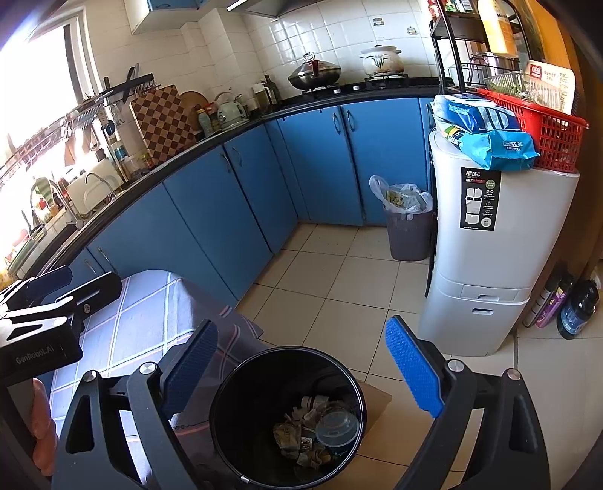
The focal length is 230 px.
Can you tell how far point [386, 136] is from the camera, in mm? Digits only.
932
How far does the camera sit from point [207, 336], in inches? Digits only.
3.9
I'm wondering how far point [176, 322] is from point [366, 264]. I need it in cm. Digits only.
98.7
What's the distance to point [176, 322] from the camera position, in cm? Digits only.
33.9
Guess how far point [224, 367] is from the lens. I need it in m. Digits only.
0.354
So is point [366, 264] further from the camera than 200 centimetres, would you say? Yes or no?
no
